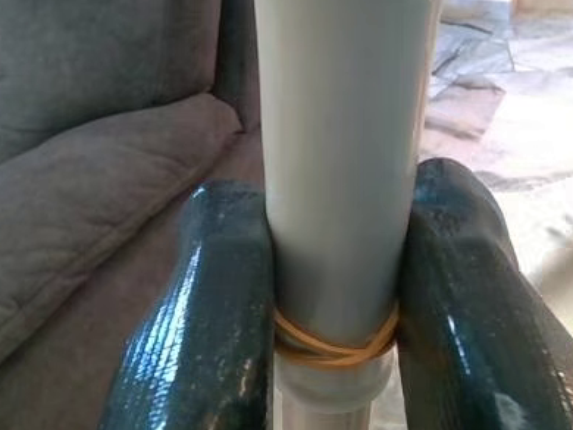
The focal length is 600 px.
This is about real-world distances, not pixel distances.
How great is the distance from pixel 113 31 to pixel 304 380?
0.738 meters

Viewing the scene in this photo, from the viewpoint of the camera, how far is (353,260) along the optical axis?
0.081 meters

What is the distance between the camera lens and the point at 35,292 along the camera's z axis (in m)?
0.564

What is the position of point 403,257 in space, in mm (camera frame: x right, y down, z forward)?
(16, 6, 83)

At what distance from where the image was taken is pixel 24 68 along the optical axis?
0.810m

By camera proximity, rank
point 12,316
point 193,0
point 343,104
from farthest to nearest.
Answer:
point 193,0
point 12,316
point 343,104

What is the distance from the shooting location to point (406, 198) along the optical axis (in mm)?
78

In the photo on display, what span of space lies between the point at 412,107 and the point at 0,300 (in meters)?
0.547

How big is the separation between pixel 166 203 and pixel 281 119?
66.1cm

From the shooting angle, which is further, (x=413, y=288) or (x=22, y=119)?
(x=22, y=119)

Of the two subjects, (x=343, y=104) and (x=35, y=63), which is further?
(x=35, y=63)

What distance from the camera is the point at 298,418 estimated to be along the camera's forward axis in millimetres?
104

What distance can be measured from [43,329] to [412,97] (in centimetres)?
57.6

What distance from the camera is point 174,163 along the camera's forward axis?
730 mm

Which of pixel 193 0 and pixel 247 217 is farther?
pixel 193 0

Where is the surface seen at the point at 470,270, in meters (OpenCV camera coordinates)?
(0.022, 0.007, 0.072)

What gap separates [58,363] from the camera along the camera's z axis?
0.604m

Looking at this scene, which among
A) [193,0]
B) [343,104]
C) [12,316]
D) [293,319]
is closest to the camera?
[343,104]

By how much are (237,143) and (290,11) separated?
0.794 m

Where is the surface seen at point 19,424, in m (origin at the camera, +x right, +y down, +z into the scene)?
(-0.251, 0.197, 0.579)

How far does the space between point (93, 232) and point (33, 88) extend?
12.02 inches

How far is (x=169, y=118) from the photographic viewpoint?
766 millimetres

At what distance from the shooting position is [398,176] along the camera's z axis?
0.075 metres
